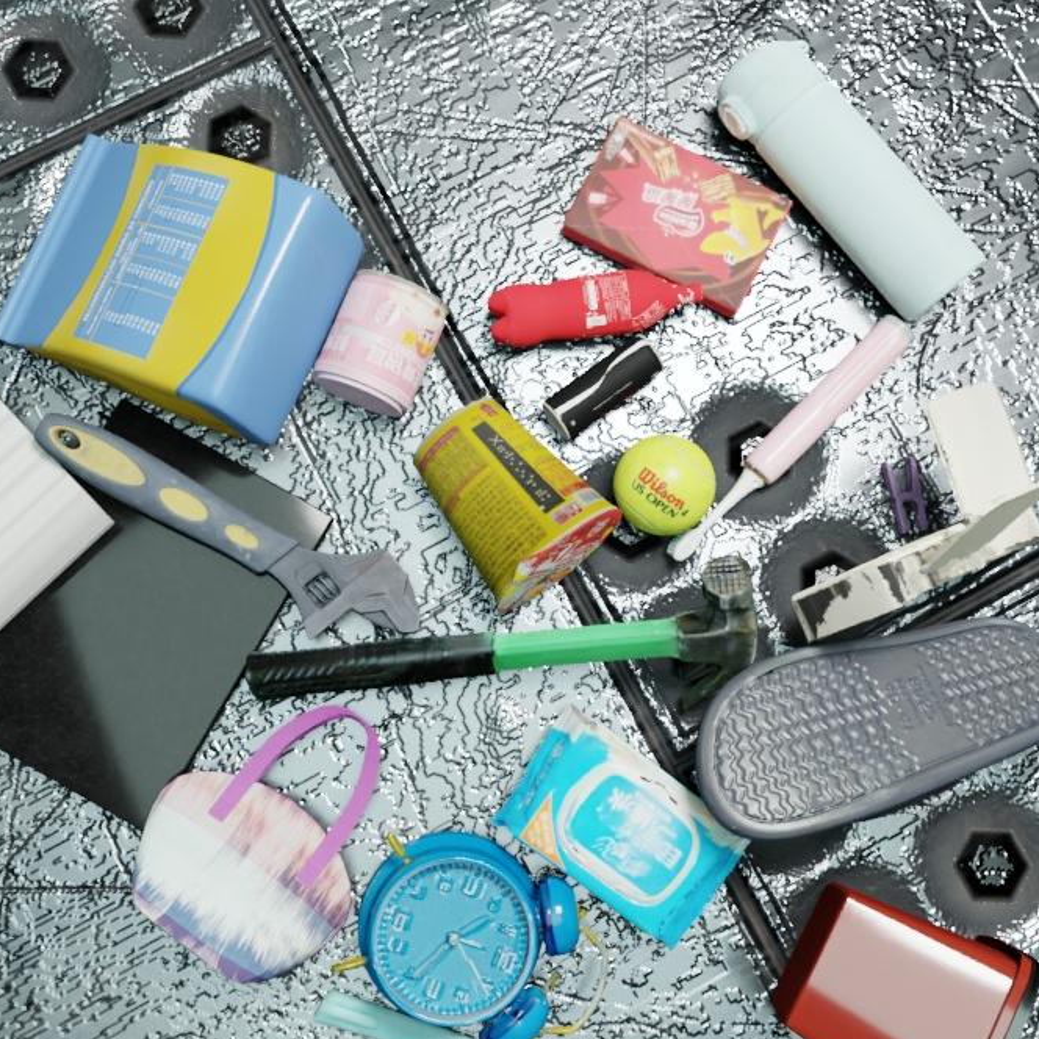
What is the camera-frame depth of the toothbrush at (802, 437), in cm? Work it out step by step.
Opposite edges: (907, 322), (672, 559)
Physical size across the line of sight ≈ 22.2 cm
Size in pixels = √((907 - 672)² + (559 - 322)²) = 334 px
Focal length ≈ 1440 px
Depth = focal length · physical size / size in pixels = 1440 · 22.2 / 334 = 95.7 cm
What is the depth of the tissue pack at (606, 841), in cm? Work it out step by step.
Opposite edges: (528, 758), (714, 893)
Physical size across the line of sight ≈ 14.3 cm
Size in pixels = √((714 - 528)² + (893 - 758)²) = 230 px
Depth = focal length · physical size / size in pixels = 1440 · 14.3 / 230 = 89.5 cm
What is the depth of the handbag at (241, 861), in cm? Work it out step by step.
Opposite edges: (290, 719), (288, 971)
Physical size across the line of sight ≈ 15.7 cm
Size in pixels = √((290 - 288)² + (971 - 719)²) = 252 px
Depth = focal length · physical size / size in pixels = 1440 · 15.7 / 252 = 89.7 cm
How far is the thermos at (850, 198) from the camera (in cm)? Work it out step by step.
Opposite edges: (741, 56), (946, 295)
Physical size across the line of sight ≈ 21.1 cm
Size in pixels = √((946 - 741)² + (295 - 56)²) = 315 px
Depth = focal length · physical size / size in pixels = 1440 · 21.1 / 315 = 96.5 cm
